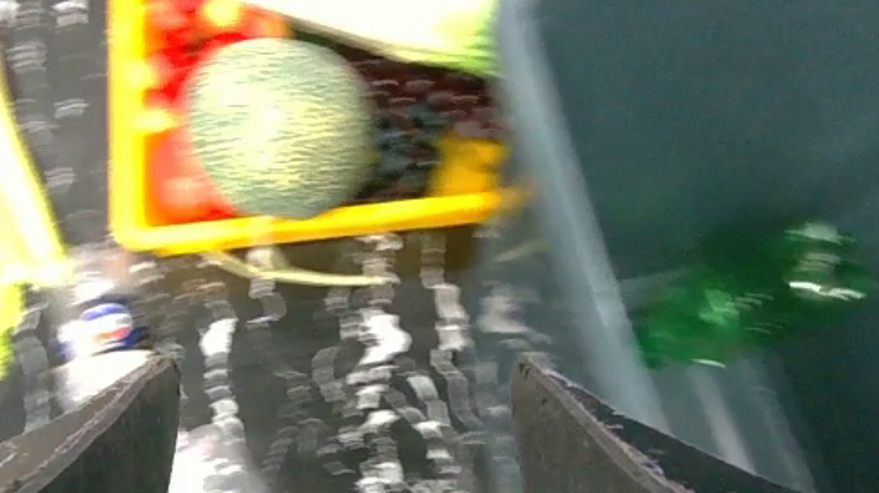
For a vector drawn from the green bottle at x=753, y=289 to the round green melon in image coordinates, does its horizontal component point right or left?
left

Would a robot that believes the green bottle at x=753, y=289 is further right than the round green melon in this view be mistaken?
no

